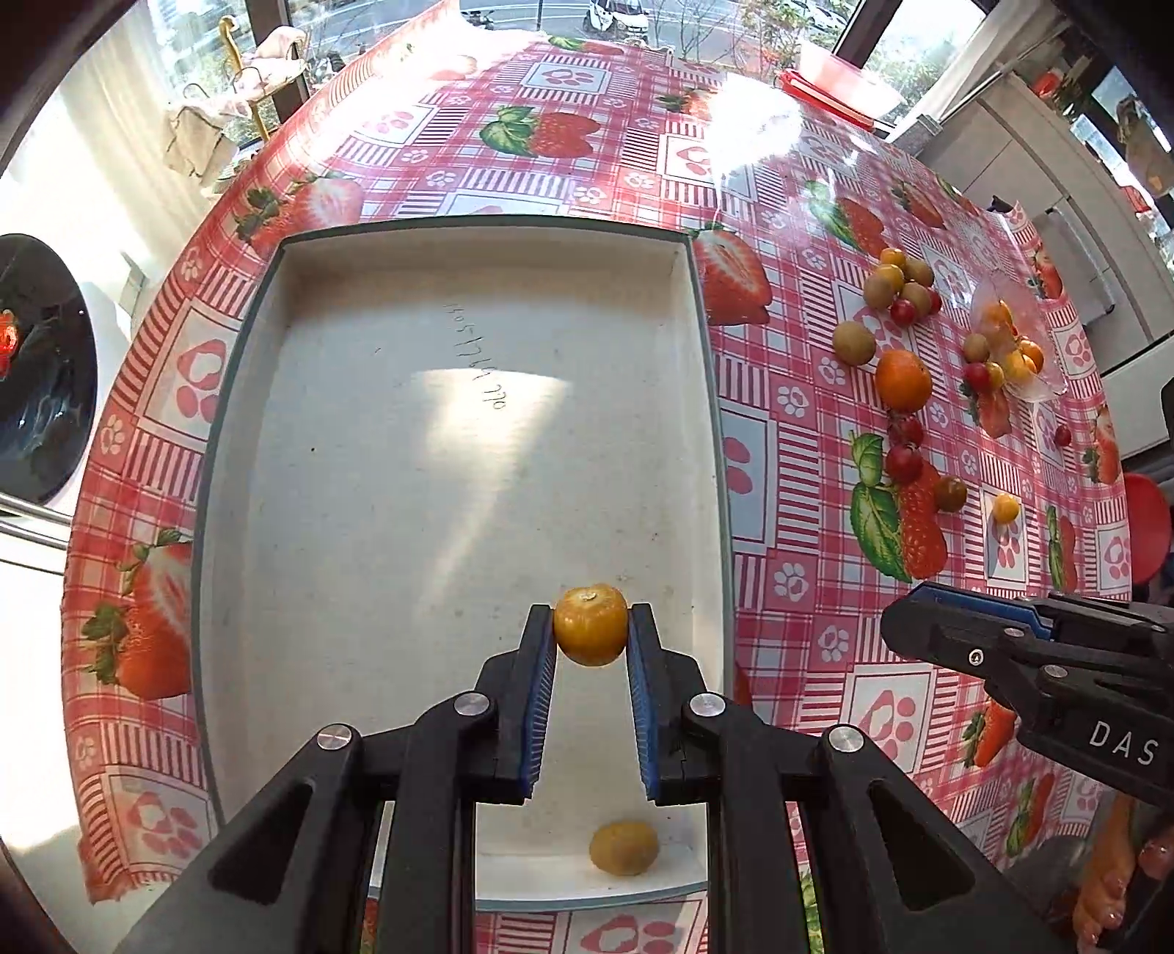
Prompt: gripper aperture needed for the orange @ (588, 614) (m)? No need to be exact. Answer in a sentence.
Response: My estimate is 0.02 m.

